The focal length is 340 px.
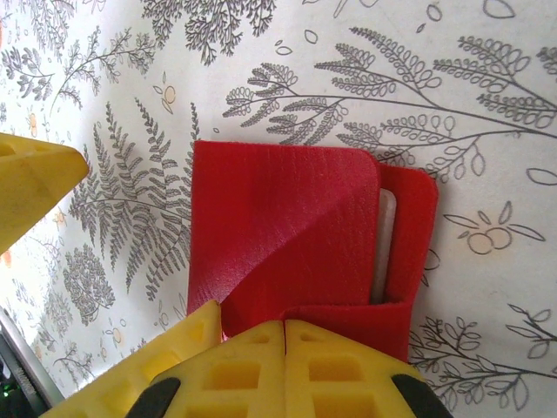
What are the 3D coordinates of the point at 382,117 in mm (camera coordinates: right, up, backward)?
(27, 24, -89)

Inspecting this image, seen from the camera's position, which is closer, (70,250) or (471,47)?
(471,47)

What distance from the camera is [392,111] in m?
0.088

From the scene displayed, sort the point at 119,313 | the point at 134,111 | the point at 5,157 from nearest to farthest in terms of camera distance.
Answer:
the point at 5,157 → the point at 134,111 → the point at 119,313

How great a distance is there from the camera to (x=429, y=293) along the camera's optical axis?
0.283 feet

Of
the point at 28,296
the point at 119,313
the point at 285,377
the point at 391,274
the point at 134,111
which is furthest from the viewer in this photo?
the point at 28,296

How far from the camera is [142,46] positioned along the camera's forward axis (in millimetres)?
155

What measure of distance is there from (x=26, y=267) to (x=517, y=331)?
358mm

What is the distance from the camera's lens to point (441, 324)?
0.085 meters

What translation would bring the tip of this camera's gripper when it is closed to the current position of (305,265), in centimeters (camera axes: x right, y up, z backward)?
(0.6, 2.0, -0.1)

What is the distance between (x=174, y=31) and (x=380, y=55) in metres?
0.093

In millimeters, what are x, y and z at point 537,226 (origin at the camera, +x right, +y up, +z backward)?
(54, -4, -71)

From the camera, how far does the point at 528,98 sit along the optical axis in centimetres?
7.0

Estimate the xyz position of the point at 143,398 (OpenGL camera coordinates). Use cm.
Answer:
(-2.4, -3.3, -5.8)

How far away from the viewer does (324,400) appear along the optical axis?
0.058m

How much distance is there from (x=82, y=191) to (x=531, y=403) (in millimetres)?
231

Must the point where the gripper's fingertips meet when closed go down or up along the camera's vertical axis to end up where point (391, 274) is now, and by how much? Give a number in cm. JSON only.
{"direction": "up", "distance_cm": 1.9}

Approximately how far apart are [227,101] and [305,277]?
70 mm

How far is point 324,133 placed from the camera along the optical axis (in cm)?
10.1

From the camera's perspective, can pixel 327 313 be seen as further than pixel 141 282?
No

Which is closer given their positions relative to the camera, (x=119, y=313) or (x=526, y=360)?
(x=526, y=360)

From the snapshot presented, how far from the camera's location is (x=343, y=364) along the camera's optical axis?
0.071 meters

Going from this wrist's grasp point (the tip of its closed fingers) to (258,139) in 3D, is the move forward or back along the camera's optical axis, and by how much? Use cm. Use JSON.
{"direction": "forward", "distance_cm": 2.3}

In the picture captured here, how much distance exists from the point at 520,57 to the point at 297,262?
0.230 ft

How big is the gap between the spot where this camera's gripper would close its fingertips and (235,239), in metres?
0.035

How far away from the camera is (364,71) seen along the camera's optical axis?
0.091 meters

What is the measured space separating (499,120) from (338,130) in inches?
1.57
